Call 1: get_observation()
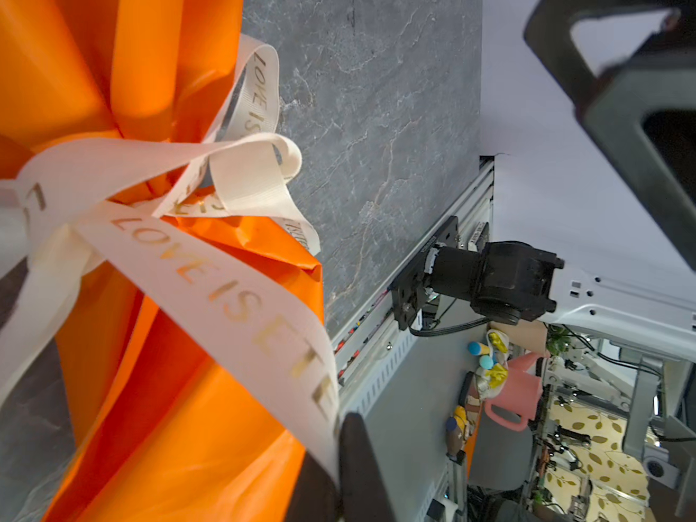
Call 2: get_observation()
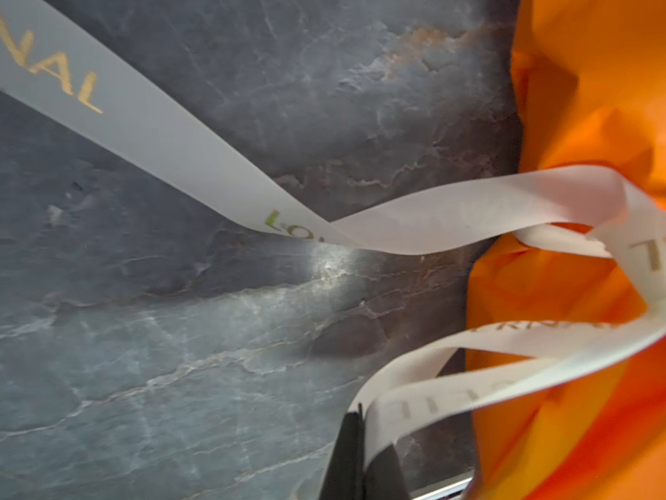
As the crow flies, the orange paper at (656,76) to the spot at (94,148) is 15.1 centimeters.
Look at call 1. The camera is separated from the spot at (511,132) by 65.6 centimeters.
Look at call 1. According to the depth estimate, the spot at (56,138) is 9.6 centimeters from the camera.
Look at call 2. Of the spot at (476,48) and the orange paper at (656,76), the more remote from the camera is the spot at (476,48).
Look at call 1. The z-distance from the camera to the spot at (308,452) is 7.8 centimeters.
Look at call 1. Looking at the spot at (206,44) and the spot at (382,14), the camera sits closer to the spot at (206,44).
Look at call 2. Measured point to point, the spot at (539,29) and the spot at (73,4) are 12.5 centimeters apart.
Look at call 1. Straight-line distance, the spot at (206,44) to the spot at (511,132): 65.5 centimeters.
